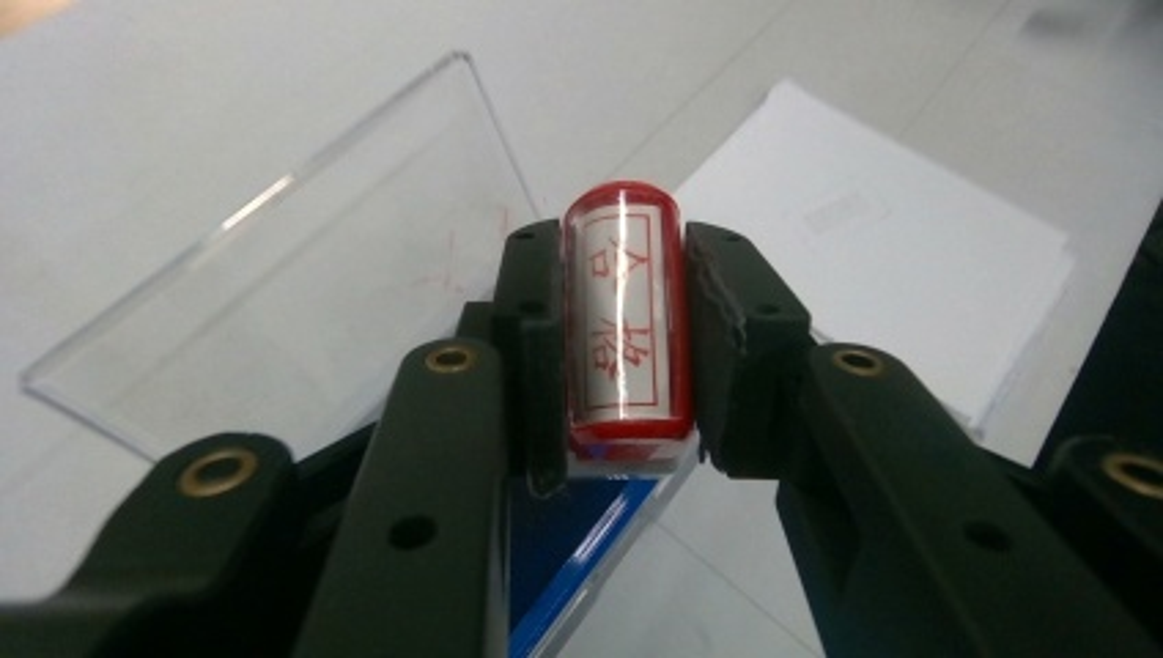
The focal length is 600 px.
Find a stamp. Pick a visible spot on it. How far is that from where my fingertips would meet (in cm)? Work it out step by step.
Where the fingertips would meet: pixel (608, 303), depth: about 10.8 cm
Stamp: pixel (624, 322), depth: about 10.3 cm
Forward = object depth - fingertip depth = 10.3 - 10.8 = -0.5 cm
Right of the fingertips: about 0.3 cm
Down from the fingertips: about 0.3 cm
Straight-line distance = sqrt(forward^2 + right^2 + down^2) = sqrt((-0.5)^2 + 0.3^2 + 0.3^2) = 0.7 cm
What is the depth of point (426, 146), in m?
0.272
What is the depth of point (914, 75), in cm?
30.2
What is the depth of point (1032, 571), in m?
0.050
